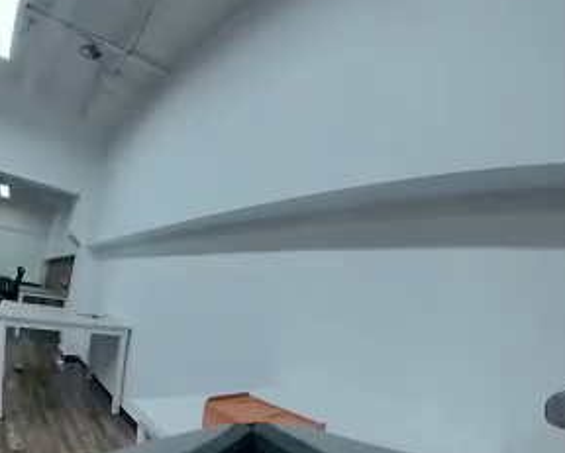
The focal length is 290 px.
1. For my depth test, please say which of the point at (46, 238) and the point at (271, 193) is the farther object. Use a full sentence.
Comparing how far the point at (46, 238) and the point at (271, 193) are from the camera, the farther is the point at (46, 238).
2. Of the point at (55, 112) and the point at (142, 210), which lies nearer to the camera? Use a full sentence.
From the camera's viewpoint, the closer of the point at (55, 112) and the point at (142, 210) is the point at (142, 210).
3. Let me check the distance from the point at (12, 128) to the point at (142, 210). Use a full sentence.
distance from the point at (12, 128) to the point at (142, 210) is roughly 2.52 meters
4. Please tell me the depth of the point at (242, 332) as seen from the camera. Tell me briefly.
The point at (242, 332) sits 1.32 meters from the camera.
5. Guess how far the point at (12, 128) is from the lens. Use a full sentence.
Measured from the camera, the point at (12, 128) is 2.78 meters away.
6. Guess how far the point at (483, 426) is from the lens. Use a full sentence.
In camera coordinates, the point at (483, 426) has a depth of 0.62 meters.
